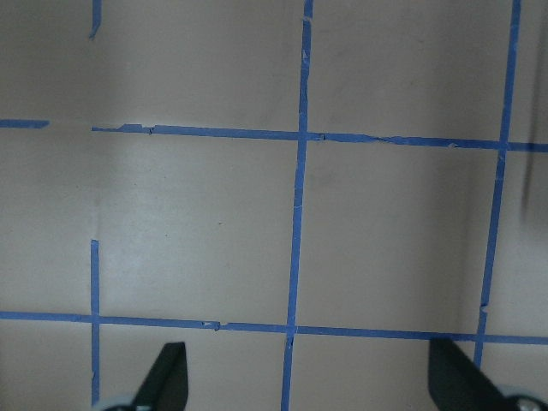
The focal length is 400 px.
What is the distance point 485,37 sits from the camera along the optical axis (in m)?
0.46

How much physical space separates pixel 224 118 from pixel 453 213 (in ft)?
0.98

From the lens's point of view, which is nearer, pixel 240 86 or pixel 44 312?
pixel 240 86

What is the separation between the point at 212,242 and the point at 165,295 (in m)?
0.09

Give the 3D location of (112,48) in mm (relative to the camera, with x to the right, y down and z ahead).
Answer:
(-190, -183, 464)

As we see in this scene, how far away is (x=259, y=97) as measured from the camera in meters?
0.47

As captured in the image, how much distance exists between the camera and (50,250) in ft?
1.62

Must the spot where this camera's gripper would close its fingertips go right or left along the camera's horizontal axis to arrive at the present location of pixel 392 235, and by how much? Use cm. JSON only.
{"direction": "right", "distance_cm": 13.1}

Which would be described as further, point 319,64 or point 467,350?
point 467,350

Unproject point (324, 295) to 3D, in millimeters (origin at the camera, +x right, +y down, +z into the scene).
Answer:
(60, 113, 497)

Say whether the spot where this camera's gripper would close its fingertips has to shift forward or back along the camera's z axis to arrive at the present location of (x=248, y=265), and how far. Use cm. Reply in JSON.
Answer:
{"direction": "forward", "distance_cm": 33.3}

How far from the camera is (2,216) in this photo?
0.49m

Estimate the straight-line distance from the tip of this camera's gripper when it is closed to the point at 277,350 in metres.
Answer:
0.37

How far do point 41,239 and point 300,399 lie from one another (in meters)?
0.38

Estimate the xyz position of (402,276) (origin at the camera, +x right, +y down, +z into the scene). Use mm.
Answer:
(157, 88, 493)

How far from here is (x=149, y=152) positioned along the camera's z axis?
0.48 meters

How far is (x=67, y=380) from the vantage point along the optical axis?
1.686ft

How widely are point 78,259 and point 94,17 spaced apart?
0.29 meters

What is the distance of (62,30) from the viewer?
461 mm

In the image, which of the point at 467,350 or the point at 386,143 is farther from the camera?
the point at 467,350

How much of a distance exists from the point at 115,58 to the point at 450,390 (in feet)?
1.56

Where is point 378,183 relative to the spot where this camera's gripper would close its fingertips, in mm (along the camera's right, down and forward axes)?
(112, -84, 319)

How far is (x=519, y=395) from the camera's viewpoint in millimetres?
511

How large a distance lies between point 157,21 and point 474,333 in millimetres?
541

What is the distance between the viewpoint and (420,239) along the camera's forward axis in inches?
19.20
